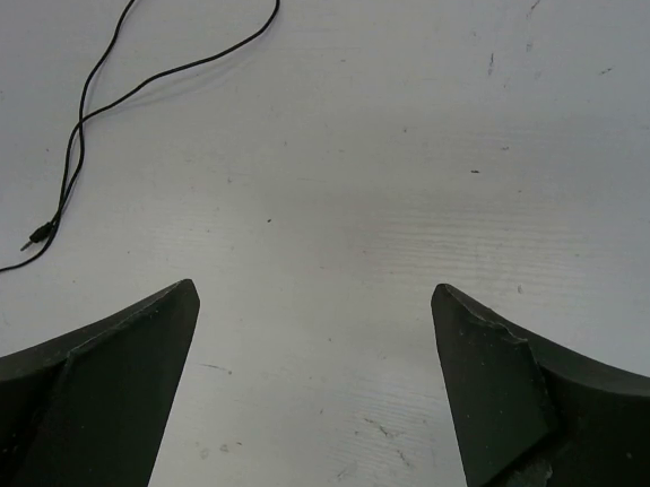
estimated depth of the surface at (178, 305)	13.4 centimetres
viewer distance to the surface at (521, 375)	8.4 centimetres
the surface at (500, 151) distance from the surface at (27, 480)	25.7 centimetres
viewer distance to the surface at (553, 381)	7.3 centimetres
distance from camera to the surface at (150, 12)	36.1 centimetres
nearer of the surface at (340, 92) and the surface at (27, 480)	The surface at (27, 480)
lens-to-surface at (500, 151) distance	25.8 centimetres
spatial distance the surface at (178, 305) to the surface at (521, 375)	9.6 centimetres
